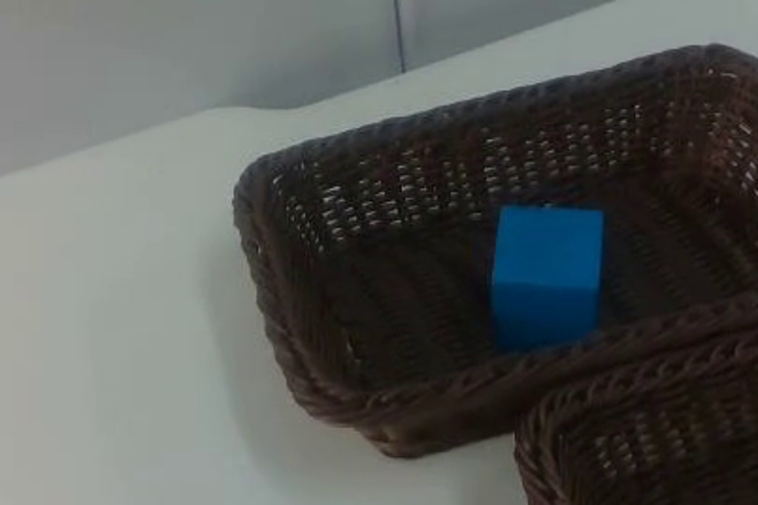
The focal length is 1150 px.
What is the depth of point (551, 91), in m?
0.62
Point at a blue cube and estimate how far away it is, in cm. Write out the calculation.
Position in the image: (545, 291)
Endpoints: (492, 277), (598, 281)
Size in the image = sqrt((598 - 492)^2 + (281 - 277)^2) = 106 px
Physical size ≈ 4.8 cm
Distance = focal length * physical size / size in the image = 1150 * 4.8 / 106 = 52.1 cm
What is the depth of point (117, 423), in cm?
57.7
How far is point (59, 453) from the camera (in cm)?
56.7
